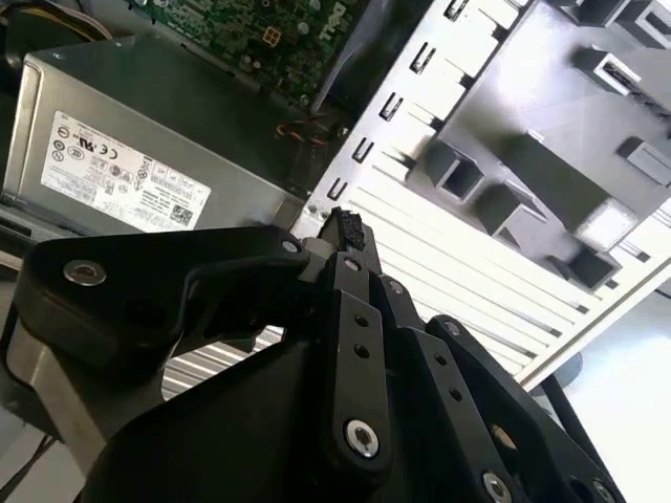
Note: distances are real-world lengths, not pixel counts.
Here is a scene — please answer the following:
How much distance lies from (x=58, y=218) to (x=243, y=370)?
0.202 metres

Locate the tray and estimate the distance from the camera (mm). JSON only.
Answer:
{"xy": [545, 178], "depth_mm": 297}

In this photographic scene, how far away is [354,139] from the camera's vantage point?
7.20 inches

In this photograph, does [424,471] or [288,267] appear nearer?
[424,471]

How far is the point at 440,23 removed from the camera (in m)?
0.158

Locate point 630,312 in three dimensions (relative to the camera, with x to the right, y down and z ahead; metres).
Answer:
(1.087, 0.228, 1.506)

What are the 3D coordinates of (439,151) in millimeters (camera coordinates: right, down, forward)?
(89, -84, 350)

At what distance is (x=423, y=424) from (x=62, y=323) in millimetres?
64

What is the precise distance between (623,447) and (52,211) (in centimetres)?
247.6

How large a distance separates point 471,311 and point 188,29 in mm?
377

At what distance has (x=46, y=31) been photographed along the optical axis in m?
0.310

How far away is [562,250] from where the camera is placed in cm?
40.5

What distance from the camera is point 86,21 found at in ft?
0.982

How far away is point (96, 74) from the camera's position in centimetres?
20.0

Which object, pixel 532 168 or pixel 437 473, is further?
pixel 532 168

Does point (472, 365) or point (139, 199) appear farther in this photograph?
point (139, 199)

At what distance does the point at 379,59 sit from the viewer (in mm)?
180

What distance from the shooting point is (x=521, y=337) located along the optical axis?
474 mm
